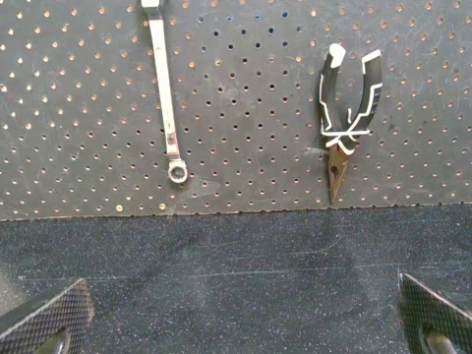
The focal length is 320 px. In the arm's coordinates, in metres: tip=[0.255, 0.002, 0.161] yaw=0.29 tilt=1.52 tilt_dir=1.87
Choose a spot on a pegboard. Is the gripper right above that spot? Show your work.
Pegboard: pixel (45, 117)
Where the gripper would land: below the image
Offset right in the image ≈ -0.219 m
Offset up in the image ≈ 0.242 m
Image right, in the arm's axes = (cos(yaw), sin(yaw)) = (cos(0.29), sin(0.29)) = (0.958, 0.286)
Image up, in the arm's axes = (-sin(yaw), cos(yaw)) = (-0.286, 0.958)
Move = offset right × image right + offset up × image up = -0.219 × (0.958, 0.286) + 0.242 × (-0.286, 0.958) = (-0.279, 0.169) m
New position = tip + move = (0.255, 0.002) + (-0.279, 0.169) = (-0.024, 0.171) m
Length of the move = √((-0.279)² + 0.169²) = 0.326 m
Lined up (within 0.02 m)? 0.326 ≥ 0.02, so no
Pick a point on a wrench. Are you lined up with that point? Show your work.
Wrench: pixel (164, 88)
Where the gripper would land: below the image
Offset right in the image ≈ -0.084 m
Offset up in the image ≈ 0.238 m
Image right, in the arm's axes = (cos(yaw), sin(yaw)) = (cos(0.29), sin(0.29)) = (0.958, 0.286)
Image up, in the arm's axes = (-sin(yaw), cos(yaw)) = (-0.286, 0.958)
Move = offset right × image right + offset up × image up = -0.084 × (0.958, 0.286) + 0.238 × (-0.286, 0.958) = (-0.149, 0.204) m
New position = tip + move = (0.255, 0.002) + (-0.149, 0.204) = (0.106, 0.206) m
Length of the move = √((-0.149)² + 0.204²) = 0.253 m
Lined up (within 0.02 m)? 0.253 ≥ 0.02, so no
